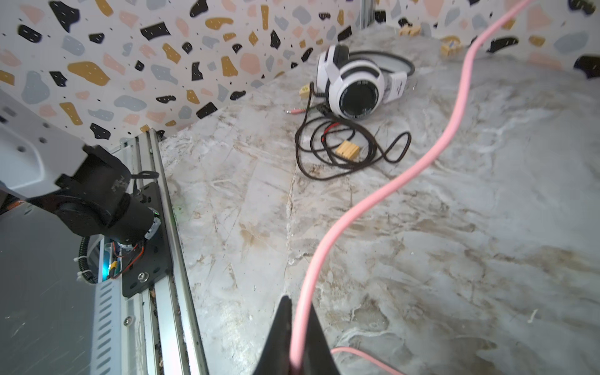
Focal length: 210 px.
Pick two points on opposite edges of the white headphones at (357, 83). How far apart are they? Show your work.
Physical size ≈ 16.0 cm
Edges: (317, 77), (402, 91)
Apparent size = √((402 - 317)² + (91 - 77)²) = 86 px
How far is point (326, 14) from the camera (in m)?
0.627
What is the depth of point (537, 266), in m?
0.225
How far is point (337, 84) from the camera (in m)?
0.358
